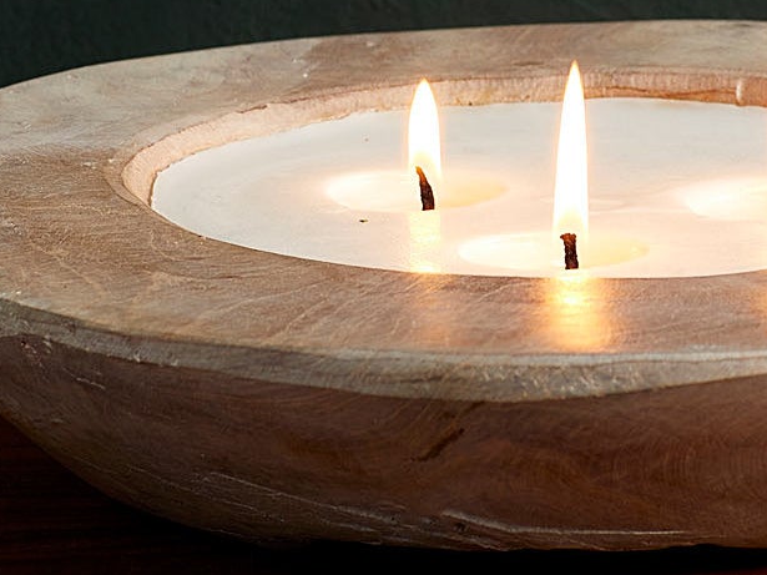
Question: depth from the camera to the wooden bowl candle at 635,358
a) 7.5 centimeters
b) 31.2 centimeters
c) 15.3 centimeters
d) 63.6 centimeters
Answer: d) 63.6 centimeters

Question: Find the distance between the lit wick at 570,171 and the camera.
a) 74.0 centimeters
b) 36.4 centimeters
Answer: a) 74.0 centimeters

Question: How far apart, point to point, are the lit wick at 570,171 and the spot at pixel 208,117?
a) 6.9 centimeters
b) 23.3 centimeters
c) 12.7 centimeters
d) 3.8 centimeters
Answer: c) 12.7 centimeters

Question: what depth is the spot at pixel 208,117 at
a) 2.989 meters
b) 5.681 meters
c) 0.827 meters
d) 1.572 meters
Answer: c) 0.827 meters

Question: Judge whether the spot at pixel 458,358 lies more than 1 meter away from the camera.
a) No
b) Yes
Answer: a) No

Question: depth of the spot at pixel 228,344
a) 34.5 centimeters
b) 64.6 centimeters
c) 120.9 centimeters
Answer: b) 64.6 centimeters

